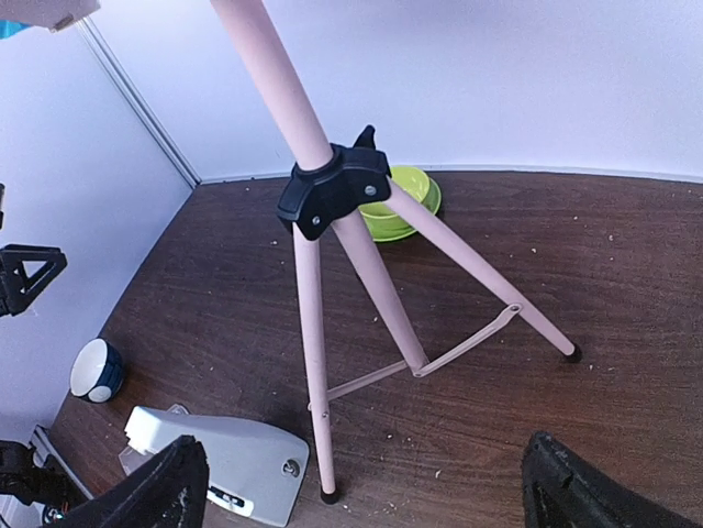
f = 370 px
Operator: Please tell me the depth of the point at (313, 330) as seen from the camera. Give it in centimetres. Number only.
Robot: 22.2
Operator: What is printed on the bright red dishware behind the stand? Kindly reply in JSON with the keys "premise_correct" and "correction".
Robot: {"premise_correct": false, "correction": "The dishware behind the stand is green rather than red, and no print is discernible on it."}
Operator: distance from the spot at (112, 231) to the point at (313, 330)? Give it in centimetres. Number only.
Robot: 73.5
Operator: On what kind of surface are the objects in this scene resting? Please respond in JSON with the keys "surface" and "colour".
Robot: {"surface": "wood-grain surface", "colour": "dark brown"}
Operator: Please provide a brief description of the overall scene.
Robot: A pale pink stand with three splayed legs and a black joint stands on a dark brown wood-grain surface, with green dishware behind it. A white and dark blue cup lies on its side to the left, near a pale grey object with a rounded end. Pale walls enclose the back and left side, and black gripper parts are visible at the edges of the image.
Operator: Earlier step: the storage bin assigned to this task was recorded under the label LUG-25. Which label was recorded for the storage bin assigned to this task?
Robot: The storage bin was recorded under the label LUG-25.
